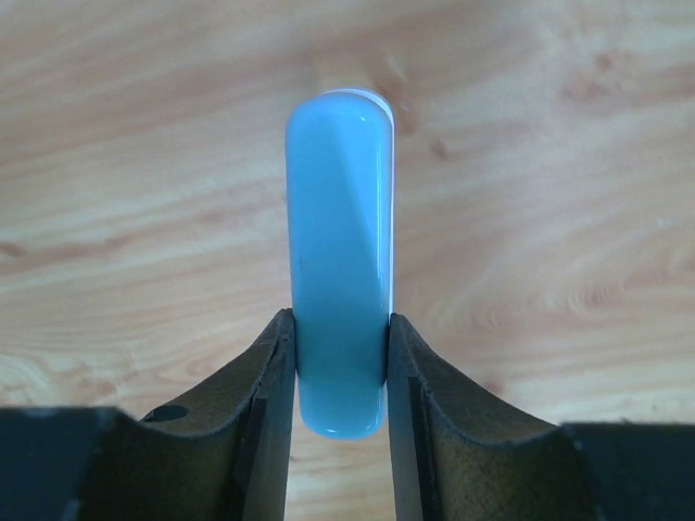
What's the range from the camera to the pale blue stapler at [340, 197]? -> 12.1 cm
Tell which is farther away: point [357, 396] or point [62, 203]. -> Point [62, 203]
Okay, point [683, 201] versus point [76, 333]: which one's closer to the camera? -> Point [683, 201]
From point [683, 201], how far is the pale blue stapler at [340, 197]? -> 19.5 cm
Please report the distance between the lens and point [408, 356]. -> 10.2 cm
